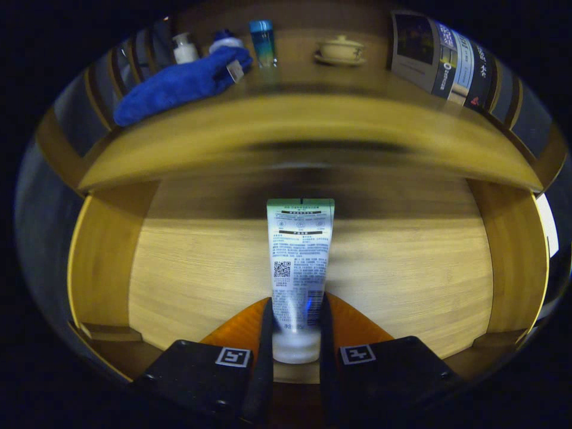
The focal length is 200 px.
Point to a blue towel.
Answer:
[179,87]

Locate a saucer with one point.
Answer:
[341,61]

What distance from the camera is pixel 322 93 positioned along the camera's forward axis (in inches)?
5.88

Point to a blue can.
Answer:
(263, 42)

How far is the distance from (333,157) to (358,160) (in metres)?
0.015

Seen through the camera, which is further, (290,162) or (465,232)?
(465,232)

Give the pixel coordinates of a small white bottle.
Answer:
(185,49)

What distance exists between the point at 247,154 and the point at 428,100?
22.2cm

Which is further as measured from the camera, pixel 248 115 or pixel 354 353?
pixel 248 115

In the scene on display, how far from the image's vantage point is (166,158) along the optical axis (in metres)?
0.126

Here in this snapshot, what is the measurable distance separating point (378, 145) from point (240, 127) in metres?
0.097

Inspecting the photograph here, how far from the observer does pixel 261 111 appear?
13.8 cm

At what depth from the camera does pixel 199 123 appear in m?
0.145

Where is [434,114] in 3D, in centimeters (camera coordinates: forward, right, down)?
(12.3, 14.2, -11.6)

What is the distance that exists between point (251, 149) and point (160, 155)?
85 millimetres

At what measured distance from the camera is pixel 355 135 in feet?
0.362

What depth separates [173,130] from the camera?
14.9 cm

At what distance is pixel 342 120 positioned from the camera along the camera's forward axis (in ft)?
0.394

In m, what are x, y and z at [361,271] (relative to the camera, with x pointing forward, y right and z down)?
(0.173, 0.073, 0.064)

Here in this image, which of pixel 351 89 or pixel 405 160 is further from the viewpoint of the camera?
pixel 351 89

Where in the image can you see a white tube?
[300, 263]

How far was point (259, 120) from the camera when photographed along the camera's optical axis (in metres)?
0.131

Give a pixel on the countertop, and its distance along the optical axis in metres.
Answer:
(303,127), 0.119 metres
